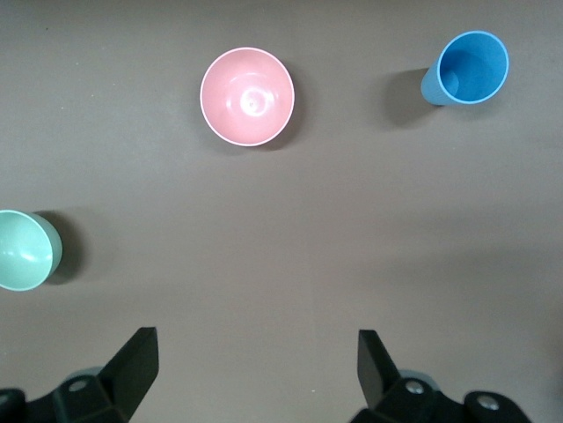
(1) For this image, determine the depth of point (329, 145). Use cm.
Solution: The camera is 53.4 cm from point (329, 145).
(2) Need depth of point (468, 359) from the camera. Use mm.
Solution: 567 mm or so.
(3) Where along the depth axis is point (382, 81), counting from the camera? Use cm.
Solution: Depth: 51.2 cm.
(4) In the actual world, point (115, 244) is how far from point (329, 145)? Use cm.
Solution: About 40.3 cm.
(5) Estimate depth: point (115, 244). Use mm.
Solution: 592 mm or so.
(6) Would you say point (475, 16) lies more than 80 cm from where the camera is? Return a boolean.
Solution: False
